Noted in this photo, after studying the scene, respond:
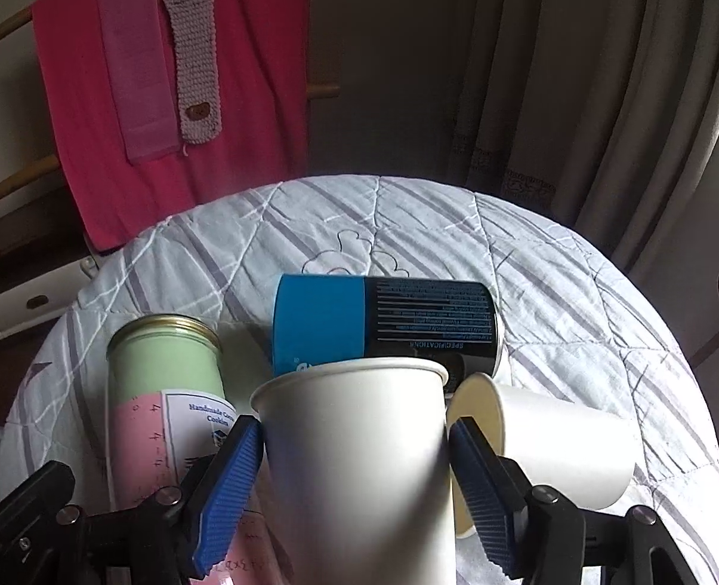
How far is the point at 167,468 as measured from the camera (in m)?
0.109

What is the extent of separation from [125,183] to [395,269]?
2.903ft

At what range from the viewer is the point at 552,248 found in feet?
0.979

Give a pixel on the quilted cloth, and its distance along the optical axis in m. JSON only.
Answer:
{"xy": [569, 291], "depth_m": 0.261}

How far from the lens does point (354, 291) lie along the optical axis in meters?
0.173

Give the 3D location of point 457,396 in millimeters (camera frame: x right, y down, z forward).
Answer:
(47, 48, 164)

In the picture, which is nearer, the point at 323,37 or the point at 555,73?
the point at 555,73

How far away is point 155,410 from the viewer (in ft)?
0.406

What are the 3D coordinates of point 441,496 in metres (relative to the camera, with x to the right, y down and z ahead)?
(0.025, 0.061, 0.097)

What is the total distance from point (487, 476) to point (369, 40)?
50.03 inches

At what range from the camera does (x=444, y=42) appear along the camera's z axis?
1.053m

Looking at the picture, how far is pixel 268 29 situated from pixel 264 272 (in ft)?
2.520

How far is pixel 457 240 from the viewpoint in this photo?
297 mm

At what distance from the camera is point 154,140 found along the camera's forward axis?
30.30 inches

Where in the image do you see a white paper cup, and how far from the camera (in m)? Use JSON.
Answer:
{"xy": [362, 489], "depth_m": 0.089}

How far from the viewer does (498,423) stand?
4.76 inches

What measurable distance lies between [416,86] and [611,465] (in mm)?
1314

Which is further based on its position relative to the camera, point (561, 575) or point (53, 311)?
point (53, 311)

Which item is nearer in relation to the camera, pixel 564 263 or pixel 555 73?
pixel 564 263
